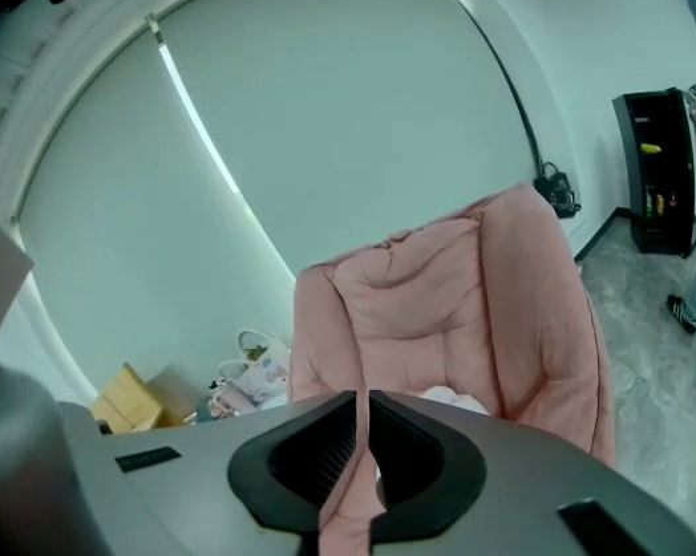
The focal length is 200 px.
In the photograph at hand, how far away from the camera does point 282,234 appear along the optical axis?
2.555 feet

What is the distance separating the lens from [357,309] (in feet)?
1.625

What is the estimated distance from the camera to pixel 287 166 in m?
0.722

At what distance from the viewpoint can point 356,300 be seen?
19.42 inches

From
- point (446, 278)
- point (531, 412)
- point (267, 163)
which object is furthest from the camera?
point (267, 163)

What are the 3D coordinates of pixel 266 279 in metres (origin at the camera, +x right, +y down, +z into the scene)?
(-0.383, 0.004, 0.917)

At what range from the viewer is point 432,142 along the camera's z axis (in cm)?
80.1

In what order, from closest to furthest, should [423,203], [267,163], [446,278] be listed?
[446,278], [267,163], [423,203]

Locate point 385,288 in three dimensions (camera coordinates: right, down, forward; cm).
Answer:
(8.6, 2.4, 44.9)

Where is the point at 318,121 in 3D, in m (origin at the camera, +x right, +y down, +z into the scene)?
(-0.130, -0.626, 0.697)

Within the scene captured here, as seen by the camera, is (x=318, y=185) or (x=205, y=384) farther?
(x=205, y=384)

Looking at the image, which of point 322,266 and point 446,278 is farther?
point 322,266

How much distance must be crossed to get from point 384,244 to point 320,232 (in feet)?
1.310

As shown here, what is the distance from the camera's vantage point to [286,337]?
3.317 feet

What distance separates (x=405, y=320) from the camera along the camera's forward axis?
428mm

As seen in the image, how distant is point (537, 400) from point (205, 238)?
45.23 inches

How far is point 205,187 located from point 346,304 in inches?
31.01

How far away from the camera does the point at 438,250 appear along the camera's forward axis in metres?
0.366

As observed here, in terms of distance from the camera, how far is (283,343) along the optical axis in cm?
98.2

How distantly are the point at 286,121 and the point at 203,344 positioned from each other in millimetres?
1103

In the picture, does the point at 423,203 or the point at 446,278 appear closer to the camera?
the point at 446,278

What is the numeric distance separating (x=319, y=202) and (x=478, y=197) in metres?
0.838

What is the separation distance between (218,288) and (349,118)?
93.9 cm
